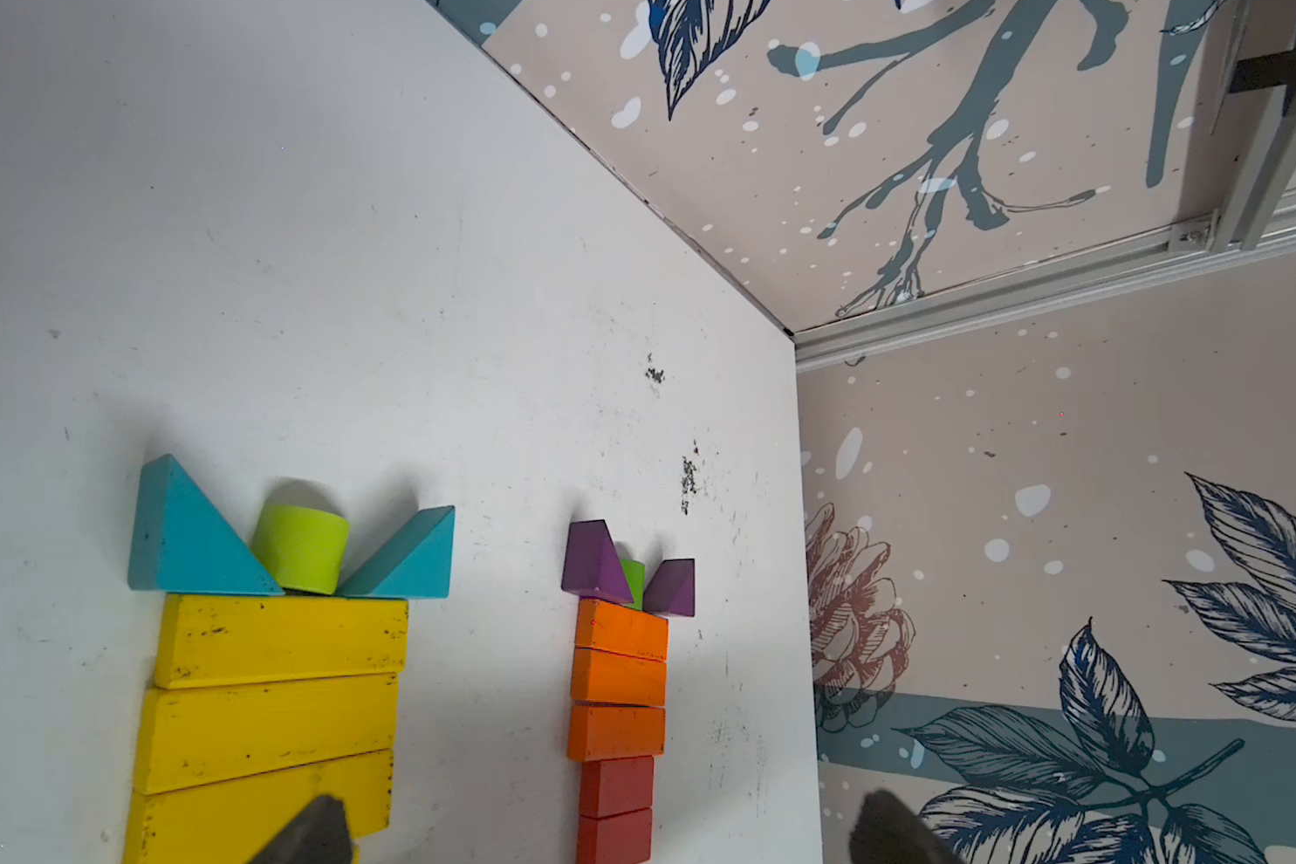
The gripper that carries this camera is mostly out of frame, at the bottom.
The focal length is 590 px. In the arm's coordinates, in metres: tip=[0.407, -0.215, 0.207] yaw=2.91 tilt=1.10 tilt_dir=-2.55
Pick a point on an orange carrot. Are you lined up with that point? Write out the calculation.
Orange carrot: pixel (616, 681)
Where the gripper would land if it went straight down: (183, 729)
Gap right in the image ≈ 0.244 m
Gap up in the image ≈ 0.003 m
Image right, in the arm's axes = (cos(yaw), sin(yaw)) = (cos(2.91), sin(2.91)) = (-0.973, 0.230)
Image up, in the arm's axes = (-sin(yaw), cos(yaw)) = (-0.230, -0.973)
Move = gap right · image right + gap up · image up = 0.244 · (-0.973, 0.230) + 0.003 · (-0.230, -0.973) = (-0.238, 0.053) m
Target = tip + move = (0.407, -0.215) + (-0.238, 0.053) = (0.169, -0.162) m
Distance to move = √((-0.238)² + 0.053²) = 0.244 m
Lined up (within 0.02 m)? 0.244 ≥ 0.02, so no
